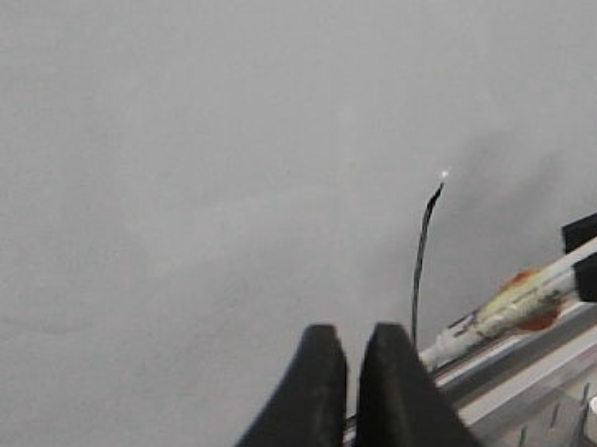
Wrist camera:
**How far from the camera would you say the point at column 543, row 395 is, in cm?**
It's 55.8 cm away.

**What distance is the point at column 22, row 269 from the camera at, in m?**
Looks like 0.277 m.

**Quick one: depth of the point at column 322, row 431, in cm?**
Roughly 8.5 cm.

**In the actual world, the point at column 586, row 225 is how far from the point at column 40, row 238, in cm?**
Around 22.2 cm.

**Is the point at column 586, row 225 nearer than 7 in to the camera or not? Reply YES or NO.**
NO.

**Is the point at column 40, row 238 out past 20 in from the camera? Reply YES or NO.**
NO.

